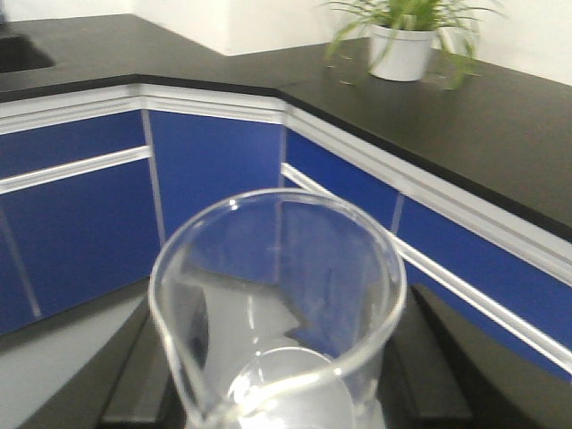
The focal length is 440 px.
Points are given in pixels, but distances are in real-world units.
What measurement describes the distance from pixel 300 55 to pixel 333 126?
0.48m

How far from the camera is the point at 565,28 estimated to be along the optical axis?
1.22 meters

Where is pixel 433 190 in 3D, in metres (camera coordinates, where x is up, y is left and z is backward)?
(0.017, -0.275, -0.823)

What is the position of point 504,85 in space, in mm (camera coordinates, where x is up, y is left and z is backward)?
(310, -591, -1203)

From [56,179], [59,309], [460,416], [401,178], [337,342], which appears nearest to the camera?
[460,416]

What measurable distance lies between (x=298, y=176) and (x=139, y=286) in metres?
0.72

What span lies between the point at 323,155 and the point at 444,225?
0.34 meters

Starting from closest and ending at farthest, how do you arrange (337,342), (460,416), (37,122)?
(460,416) → (337,342) → (37,122)

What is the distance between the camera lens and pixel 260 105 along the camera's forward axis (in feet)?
3.70

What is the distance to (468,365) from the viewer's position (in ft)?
0.26

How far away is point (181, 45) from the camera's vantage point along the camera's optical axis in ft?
4.57

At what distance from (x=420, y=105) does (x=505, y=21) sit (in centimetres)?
56.6

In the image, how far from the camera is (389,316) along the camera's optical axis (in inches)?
3.74

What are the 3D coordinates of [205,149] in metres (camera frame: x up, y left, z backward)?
(0.139, 0.223, -1.225)

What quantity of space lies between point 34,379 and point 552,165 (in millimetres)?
1339

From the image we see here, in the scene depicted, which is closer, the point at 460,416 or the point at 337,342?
the point at 460,416

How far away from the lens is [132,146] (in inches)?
48.35

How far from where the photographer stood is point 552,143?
87.3 centimetres

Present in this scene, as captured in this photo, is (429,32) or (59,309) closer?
(429,32)

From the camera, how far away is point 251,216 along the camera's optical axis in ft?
0.42

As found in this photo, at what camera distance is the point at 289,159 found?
117.6 centimetres

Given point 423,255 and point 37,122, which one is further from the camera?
point 37,122

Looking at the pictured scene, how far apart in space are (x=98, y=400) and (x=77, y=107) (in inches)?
45.76
